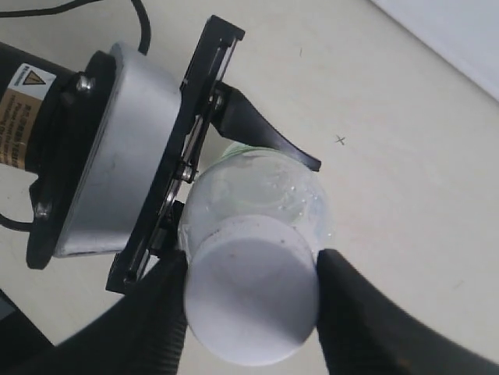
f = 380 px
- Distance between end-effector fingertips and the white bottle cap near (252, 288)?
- 16 mm
